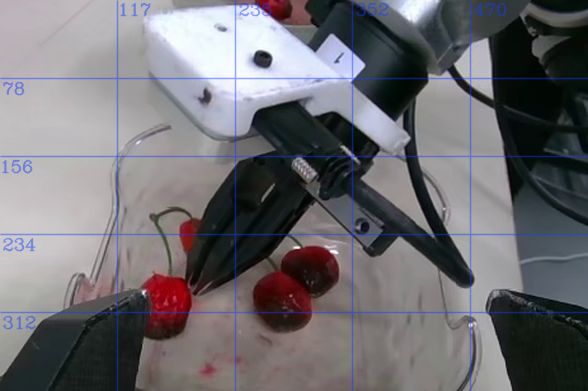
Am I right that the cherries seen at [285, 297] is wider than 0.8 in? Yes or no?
yes
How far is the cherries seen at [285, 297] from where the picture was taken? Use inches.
10.0 in
